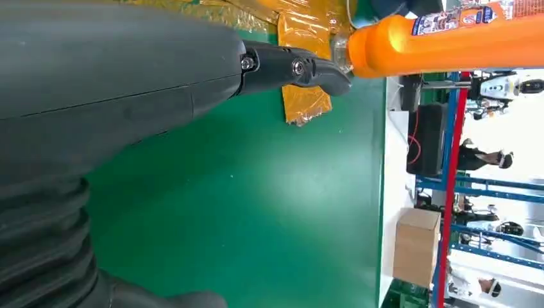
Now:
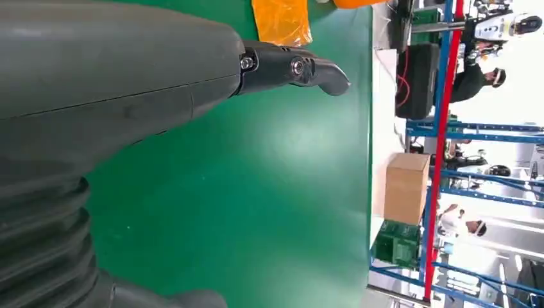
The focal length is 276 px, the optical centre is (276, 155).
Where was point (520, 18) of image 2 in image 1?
[524, 79]
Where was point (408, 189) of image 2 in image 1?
[419, 248]
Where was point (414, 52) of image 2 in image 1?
[424, 109]
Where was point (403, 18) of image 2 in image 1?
[414, 83]
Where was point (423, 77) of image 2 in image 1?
[433, 136]
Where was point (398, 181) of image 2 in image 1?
[408, 238]
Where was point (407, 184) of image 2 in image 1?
[417, 242]
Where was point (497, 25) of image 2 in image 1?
[502, 85]
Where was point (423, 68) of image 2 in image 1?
[433, 128]
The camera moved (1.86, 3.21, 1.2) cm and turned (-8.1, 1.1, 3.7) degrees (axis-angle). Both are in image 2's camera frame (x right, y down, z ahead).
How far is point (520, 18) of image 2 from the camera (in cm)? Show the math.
In image 1: (524, 79)
Lens distortion: small
With the camera's turn undone = (524, 79) rotated by (8.1, -1.1, -3.7) degrees = (521, 20)
Shift in y = 20 - 18 = 2 px, too small to triangulate
Depth by eye ≈ 290.4 cm
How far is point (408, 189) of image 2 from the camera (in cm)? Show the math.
In image 1: (419, 248)
Lens distortion: small
With the camera's turn undone = (419, 248) rotated by (8.1, -1.1, -3.7) degrees = (412, 197)
Shift in y = 197 - 189 = 8 px, too small to triangulate
Depth by eye ≈ 97.0 cm
